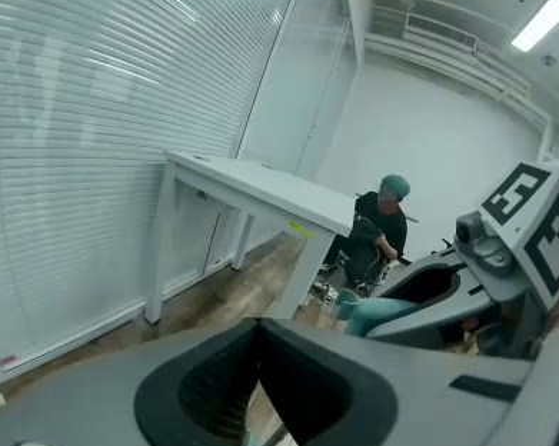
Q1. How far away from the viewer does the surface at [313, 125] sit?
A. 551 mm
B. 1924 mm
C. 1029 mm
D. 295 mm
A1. B

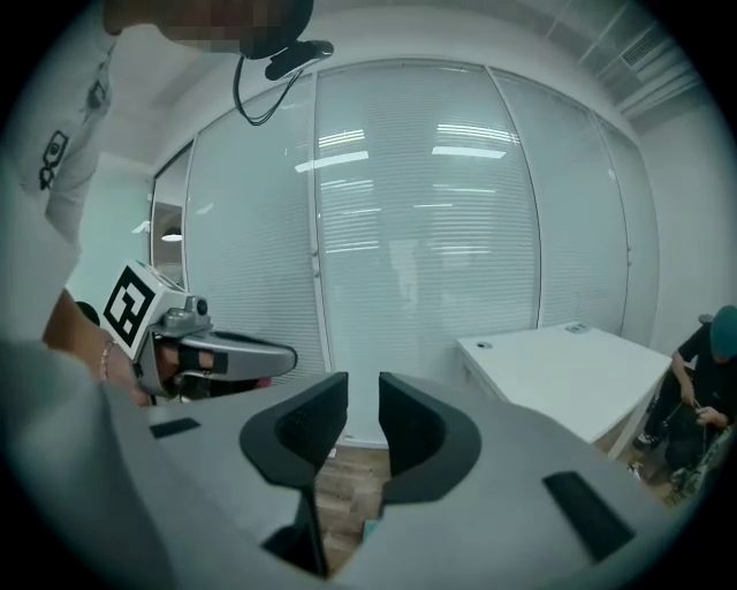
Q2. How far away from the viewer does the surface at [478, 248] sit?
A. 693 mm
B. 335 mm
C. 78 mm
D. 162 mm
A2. A

